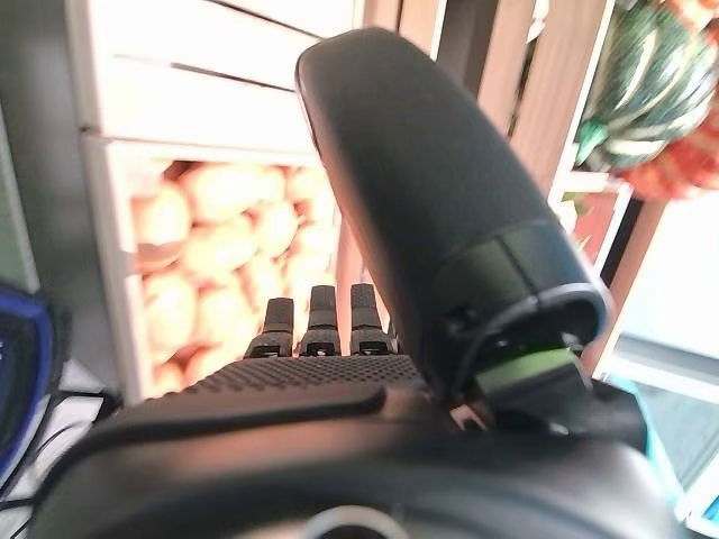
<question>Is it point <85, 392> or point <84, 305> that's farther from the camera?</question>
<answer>point <85, 392></answer>
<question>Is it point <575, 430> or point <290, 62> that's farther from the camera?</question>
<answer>point <290, 62></answer>
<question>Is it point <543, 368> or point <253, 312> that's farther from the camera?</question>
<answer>point <253, 312></answer>
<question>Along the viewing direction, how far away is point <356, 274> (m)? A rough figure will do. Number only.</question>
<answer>0.56</answer>
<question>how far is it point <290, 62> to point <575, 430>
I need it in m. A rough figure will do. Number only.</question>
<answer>0.49</answer>
